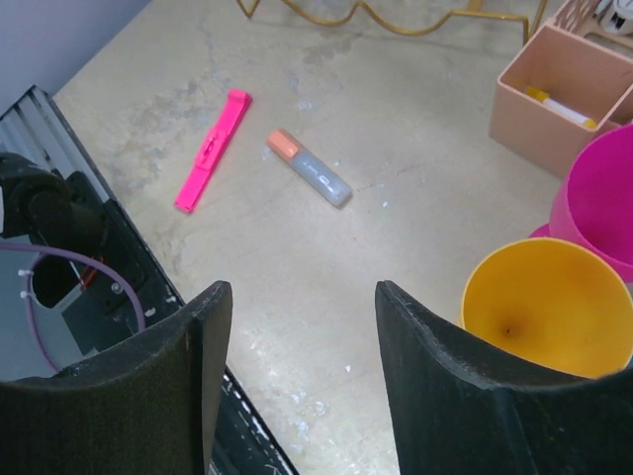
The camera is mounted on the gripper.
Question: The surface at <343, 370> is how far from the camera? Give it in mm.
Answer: Approx. 404 millimetres

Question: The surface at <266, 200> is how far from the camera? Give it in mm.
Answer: Approx. 478 millimetres

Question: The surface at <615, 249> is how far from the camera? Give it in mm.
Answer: Approx. 309 millimetres

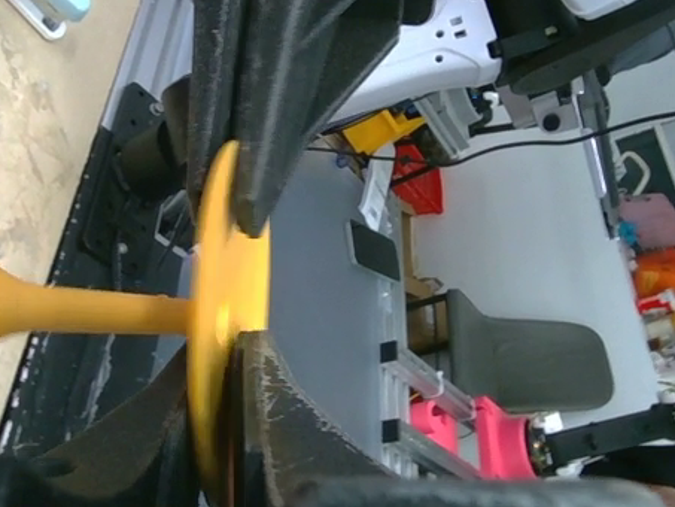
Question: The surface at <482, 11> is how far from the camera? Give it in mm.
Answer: Approx. 479 millimetres

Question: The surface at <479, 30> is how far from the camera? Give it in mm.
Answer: Approx. 477 millimetres

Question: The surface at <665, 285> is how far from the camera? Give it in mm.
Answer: Approx. 2654 millimetres

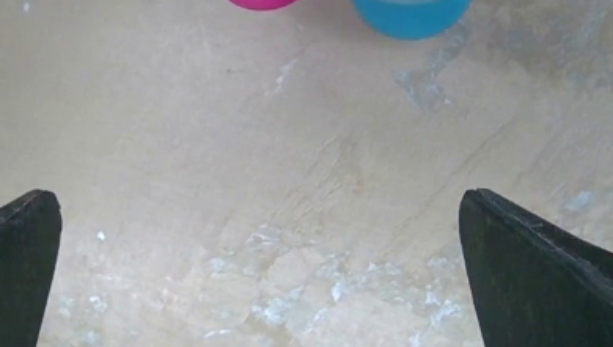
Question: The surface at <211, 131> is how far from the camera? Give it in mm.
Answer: Approx. 435 millimetres

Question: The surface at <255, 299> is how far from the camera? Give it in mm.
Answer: Approx. 436 millimetres

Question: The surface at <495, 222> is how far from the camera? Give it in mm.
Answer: Approx. 129 millimetres

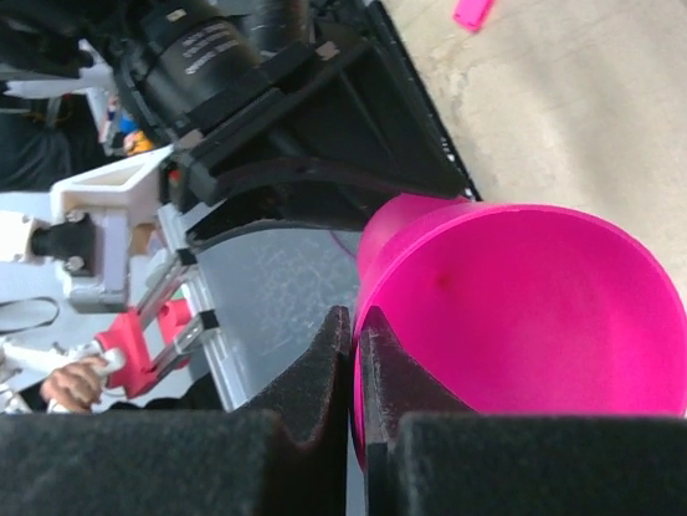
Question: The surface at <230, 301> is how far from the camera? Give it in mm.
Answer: Approx. 797 millimetres

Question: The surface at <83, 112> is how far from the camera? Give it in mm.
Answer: Approx. 1588 millimetres

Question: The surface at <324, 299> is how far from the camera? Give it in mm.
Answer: Approx. 616 millimetres

